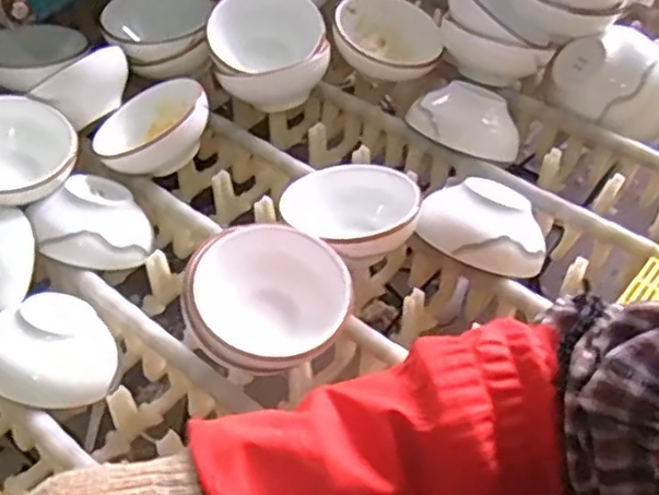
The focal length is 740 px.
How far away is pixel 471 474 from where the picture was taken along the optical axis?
335 millimetres

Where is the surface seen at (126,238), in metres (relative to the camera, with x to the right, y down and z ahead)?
(-0.172, -0.007, 0.620)

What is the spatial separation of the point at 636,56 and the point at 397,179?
0.258 m

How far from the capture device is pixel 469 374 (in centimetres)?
34.5

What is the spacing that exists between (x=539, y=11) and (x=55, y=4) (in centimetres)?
44.3

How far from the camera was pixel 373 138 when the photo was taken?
2.376 feet

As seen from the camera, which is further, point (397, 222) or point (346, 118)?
point (346, 118)

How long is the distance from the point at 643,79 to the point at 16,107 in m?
0.553

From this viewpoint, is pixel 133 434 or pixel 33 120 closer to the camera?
pixel 133 434

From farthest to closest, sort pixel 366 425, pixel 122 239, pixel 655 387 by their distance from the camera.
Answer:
pixel 122 239 → pixel 366 425 → pixel 655 387

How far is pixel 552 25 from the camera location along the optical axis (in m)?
0.689

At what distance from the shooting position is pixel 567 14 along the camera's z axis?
0.671 meters

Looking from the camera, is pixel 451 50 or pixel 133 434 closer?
pixel 133 434

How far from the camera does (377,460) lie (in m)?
0.336

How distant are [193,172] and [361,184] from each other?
188 mm

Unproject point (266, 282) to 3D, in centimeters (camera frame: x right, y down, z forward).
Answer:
(-4.8, 2.7, 54.8)

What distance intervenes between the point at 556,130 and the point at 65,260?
0.454 m

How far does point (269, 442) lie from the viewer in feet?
1.087

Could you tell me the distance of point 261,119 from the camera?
75.9 centimetres

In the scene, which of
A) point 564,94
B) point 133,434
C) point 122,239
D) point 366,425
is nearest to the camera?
point 366,425

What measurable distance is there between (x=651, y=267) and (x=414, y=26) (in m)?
0.340

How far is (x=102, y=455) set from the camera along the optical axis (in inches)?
21.19

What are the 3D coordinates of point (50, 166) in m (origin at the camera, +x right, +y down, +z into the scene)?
(-0.244, -0.070, 0.643)
